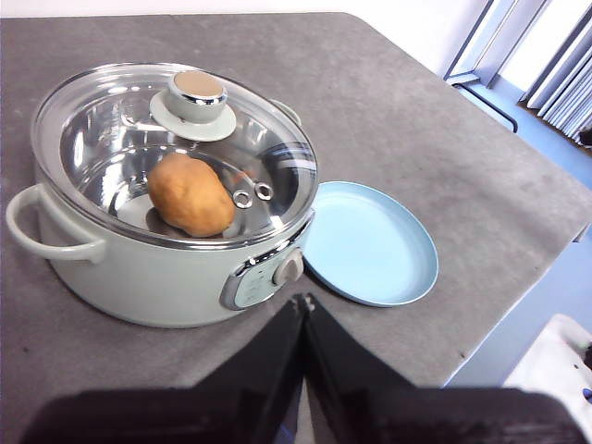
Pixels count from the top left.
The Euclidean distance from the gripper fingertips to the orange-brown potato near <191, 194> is 11 inches.
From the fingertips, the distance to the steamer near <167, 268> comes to 8 inches.
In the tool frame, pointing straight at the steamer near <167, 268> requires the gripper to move down.
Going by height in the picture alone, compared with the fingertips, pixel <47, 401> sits lower.
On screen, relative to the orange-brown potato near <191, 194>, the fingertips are lower.
